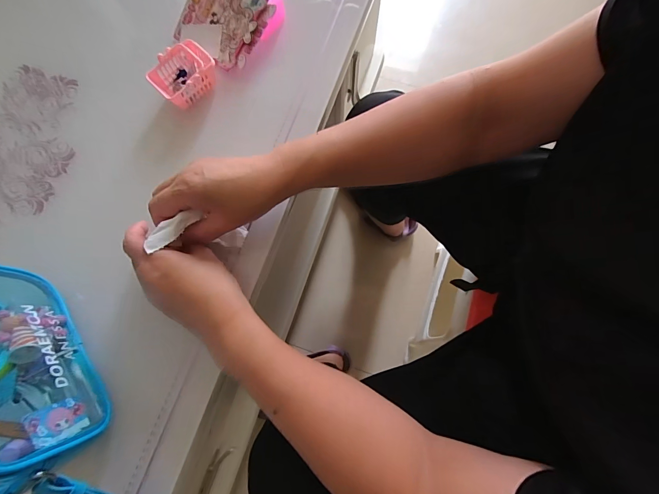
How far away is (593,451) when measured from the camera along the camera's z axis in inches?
6.66

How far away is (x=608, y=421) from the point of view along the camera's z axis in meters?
0.171

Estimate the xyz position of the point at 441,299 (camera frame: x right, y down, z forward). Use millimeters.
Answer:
(246, 116, 691)

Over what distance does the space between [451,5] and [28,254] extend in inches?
51.30

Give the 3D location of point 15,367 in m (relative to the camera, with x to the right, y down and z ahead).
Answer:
(-0.255, 0.098, 0.256)

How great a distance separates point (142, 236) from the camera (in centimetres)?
28.8

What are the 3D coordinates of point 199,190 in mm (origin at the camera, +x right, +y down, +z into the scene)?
(-112, -48, 271)

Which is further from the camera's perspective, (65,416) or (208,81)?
(208,81)

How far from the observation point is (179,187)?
0.272 m

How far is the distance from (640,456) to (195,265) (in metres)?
0.304

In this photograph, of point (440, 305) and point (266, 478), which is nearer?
point (266, 478)

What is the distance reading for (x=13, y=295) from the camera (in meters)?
0.307

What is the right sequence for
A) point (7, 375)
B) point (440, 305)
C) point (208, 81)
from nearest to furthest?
point (7, 375), point (208, 81), point (440, 305)

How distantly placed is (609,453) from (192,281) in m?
0.288

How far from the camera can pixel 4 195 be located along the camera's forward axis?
36.2 centimetres

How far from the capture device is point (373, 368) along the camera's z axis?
0.744 meters

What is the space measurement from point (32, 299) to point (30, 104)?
0.249 metres

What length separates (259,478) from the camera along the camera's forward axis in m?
0.311

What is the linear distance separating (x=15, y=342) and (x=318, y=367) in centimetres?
24.8

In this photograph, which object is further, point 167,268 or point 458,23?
point 458,23

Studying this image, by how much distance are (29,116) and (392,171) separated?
0.444 meters

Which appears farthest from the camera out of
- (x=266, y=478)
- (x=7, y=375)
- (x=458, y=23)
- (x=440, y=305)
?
(x=458, y=23)

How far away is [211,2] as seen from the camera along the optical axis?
14.96 inches
